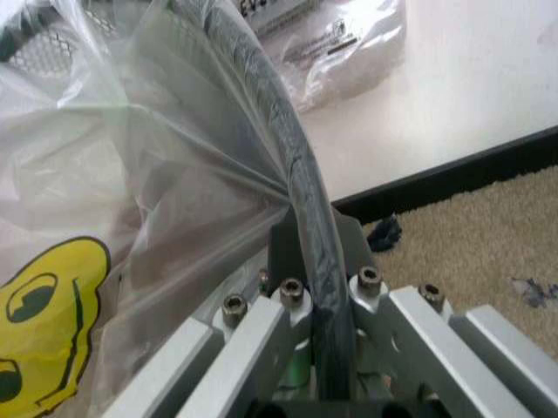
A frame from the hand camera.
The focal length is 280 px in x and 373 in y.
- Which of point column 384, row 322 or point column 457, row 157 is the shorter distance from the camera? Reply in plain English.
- Should be point column 384, row 322.
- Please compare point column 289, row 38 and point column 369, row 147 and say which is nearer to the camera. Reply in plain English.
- Point column 289, row 38 is closer to the camera.
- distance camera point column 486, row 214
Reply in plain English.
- Roughly 40.8 cm.
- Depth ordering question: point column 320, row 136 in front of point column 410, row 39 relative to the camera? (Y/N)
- N.
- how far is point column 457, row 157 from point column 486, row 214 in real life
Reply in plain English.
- Roughly 7.4 cm.
